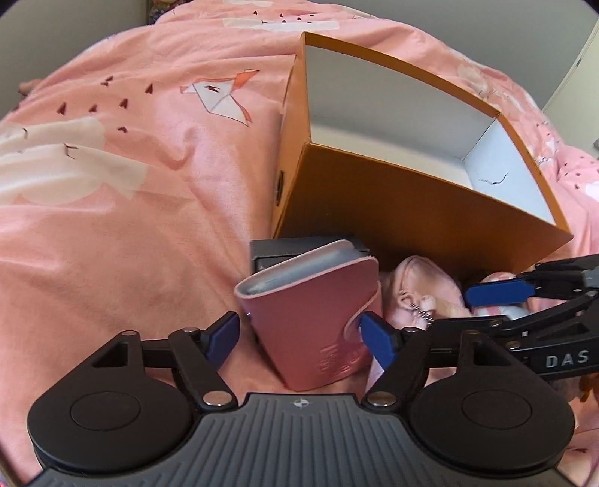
Which horizontal direction in the frame leads the dark grey box at (270, 251) to the orange box at (411, 195)?
1. left 2. right
Answer: 2
Assess: is the pink snap wallet too wide for a finger spread of 34 mm?
1. No 2. Yes
Answer: 2
With respect to the dark grey box at (270, 251), is the pouch on the right or the left as seen in the photo?
1. right 2. left
Answer: 1
I need the pouch at the pink snap wallet. Do I move it left or right in the picture?
1. left 2. right
Answer: 1
Toward the orange box at (411, 195), does the pouch need to move up or down in the image?
1. up 2. down
Answer: 1
